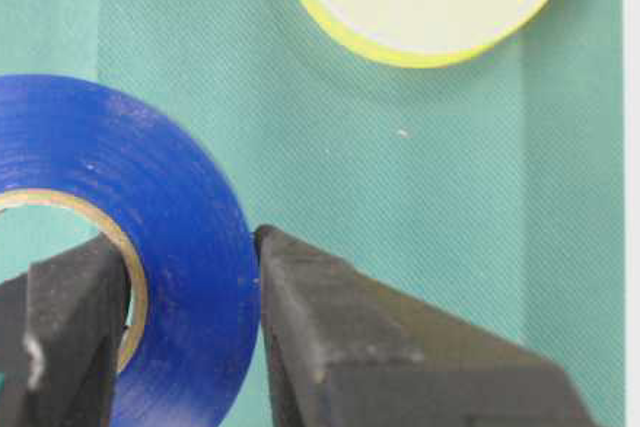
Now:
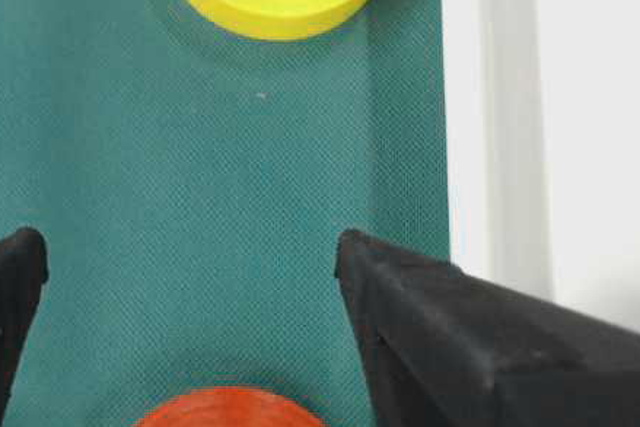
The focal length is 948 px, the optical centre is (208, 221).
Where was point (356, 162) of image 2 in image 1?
[508, 207]
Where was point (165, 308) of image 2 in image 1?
hidden
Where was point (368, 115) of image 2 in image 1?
[522, 153]
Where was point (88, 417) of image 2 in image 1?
out of view
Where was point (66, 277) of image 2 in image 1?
hidden
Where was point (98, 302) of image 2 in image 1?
hidden
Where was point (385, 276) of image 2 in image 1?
on the gripper
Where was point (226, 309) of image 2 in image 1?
hidden
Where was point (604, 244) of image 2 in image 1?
out of view
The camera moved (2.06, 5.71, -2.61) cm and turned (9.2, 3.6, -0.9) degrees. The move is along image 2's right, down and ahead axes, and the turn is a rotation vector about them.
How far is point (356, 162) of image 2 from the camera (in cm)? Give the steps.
Same point in image 1: (508, 207)
Lens distortion: small
With the camera's turn undone = (508, 207) rotated by (-9.2, -3.6, 0.9) degrees = (445, 363)
Parallax in y = 363 - 162 = 201 px
Pixels from centre = 363 - 221 = 142 px
Depth = (focal length * move down - pixels from centre * move ahead) / parallax = (948 * 5.71 - 142 * (-2.61)) / 201 = (5413.08 - (-370.62)) / 201 = 5783.7 / 201 = 28.8 cm
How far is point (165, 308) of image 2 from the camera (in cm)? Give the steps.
Same point in image 1: hidden, so can't triangulate
Depth ≈ 27.5 cm
